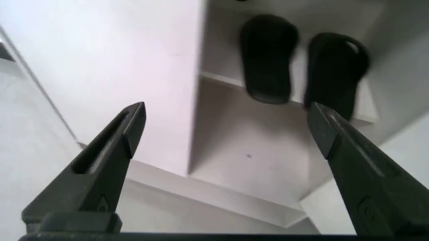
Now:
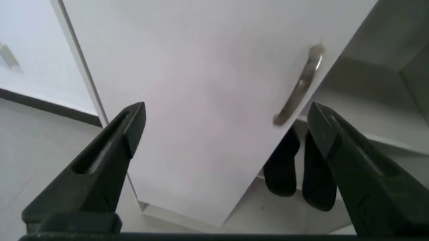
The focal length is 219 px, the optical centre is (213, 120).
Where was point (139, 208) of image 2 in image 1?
hidden
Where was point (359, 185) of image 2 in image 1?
on the gripper
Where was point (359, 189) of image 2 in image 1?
on the gripper
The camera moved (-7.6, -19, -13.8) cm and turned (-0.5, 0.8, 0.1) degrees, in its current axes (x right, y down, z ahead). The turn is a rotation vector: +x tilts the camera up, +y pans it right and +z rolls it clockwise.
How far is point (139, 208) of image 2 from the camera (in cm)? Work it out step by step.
In image 1: hidden, so can't triangulate
Depth by eye ≈ 77.2 cm
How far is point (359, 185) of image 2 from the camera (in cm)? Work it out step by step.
In image 1: it moves with the camera, so can't triangulate
Depth by eye ≈ 8.1 cm
